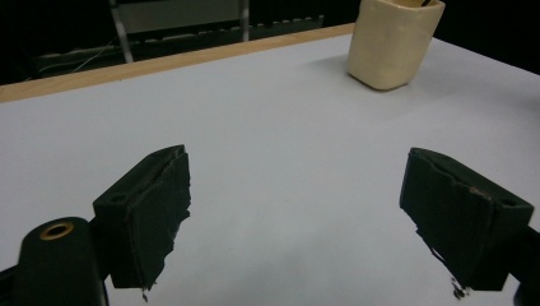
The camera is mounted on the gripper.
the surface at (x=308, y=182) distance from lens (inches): 10.0
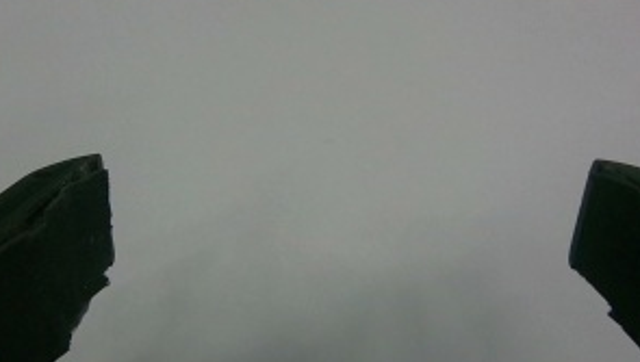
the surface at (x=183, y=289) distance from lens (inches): 6.5
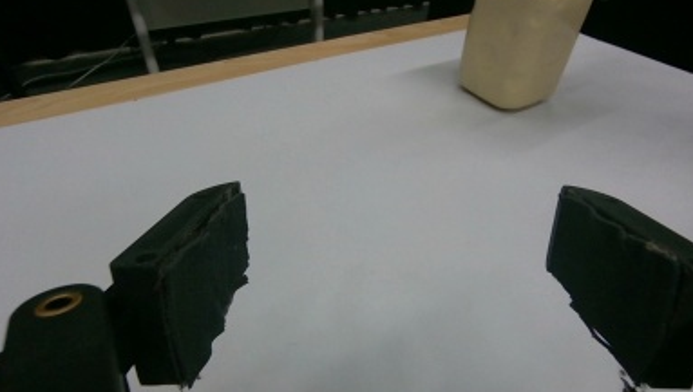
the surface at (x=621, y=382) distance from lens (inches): 7.4
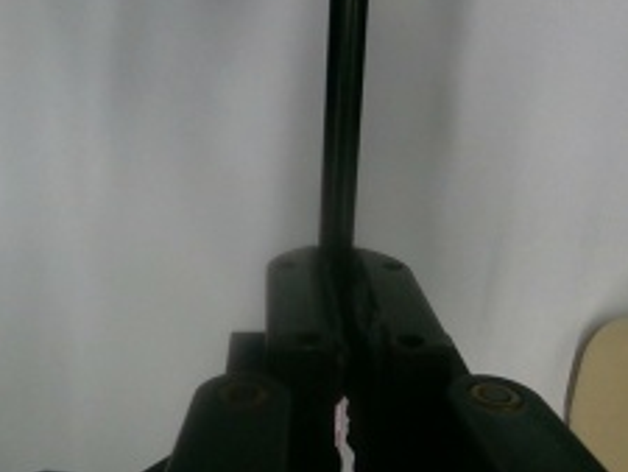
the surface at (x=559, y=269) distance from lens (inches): 10.7
